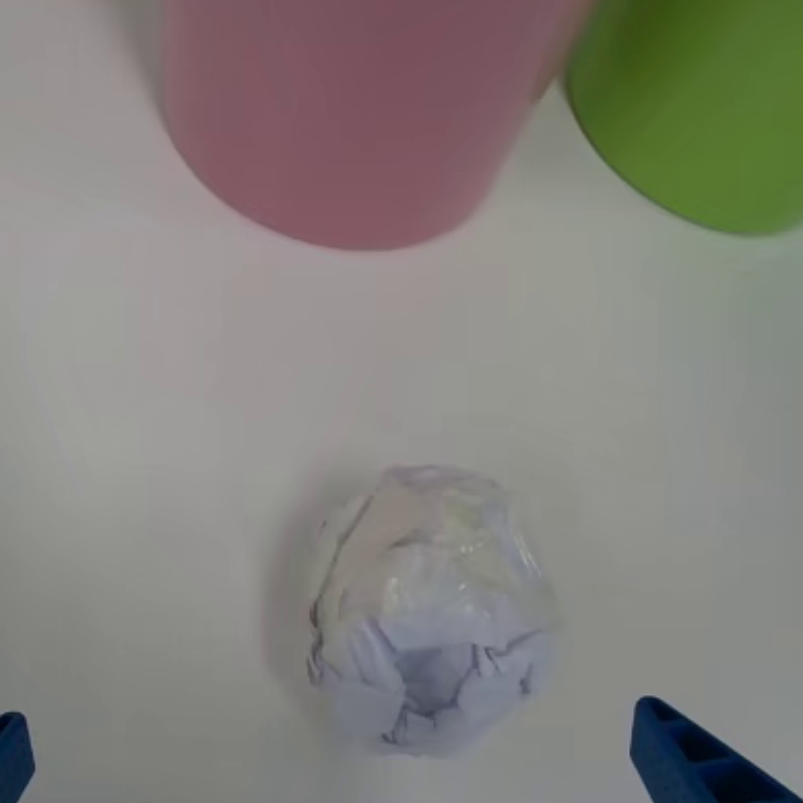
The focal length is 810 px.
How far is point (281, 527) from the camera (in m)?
0.270
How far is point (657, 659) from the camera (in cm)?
27.9
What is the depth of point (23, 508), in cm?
25.5
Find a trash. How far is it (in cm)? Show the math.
Location: (432, 614)
Opposite edges: (431, 467), (431, 754)
Span in pixels = 754 - 467 = 287 px
Real span ≈ 7.8 cm
Depth = focal length × real span / span in pixels = 810 × 7.8 / 287 = 22.0 cm
